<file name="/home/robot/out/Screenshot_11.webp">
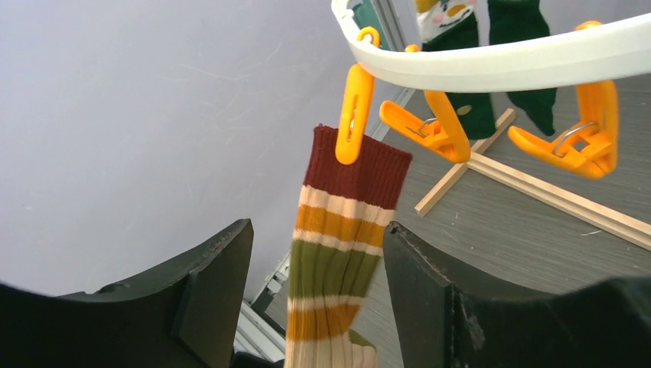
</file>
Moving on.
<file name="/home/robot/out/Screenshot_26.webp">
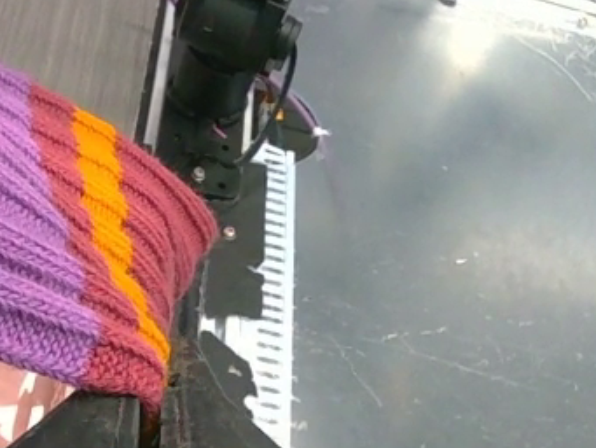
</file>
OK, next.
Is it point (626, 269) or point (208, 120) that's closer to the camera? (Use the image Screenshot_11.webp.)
point (626, 269)
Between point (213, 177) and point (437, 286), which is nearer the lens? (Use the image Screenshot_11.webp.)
point (437, 286)
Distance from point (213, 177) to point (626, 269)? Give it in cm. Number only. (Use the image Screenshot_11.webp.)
63.7
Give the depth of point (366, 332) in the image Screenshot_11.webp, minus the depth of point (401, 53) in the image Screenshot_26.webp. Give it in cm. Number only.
-24.9
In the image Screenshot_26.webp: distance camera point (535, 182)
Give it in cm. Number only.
74.6
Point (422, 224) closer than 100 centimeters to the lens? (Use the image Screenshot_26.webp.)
Yes
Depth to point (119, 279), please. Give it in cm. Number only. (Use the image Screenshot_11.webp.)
54.6
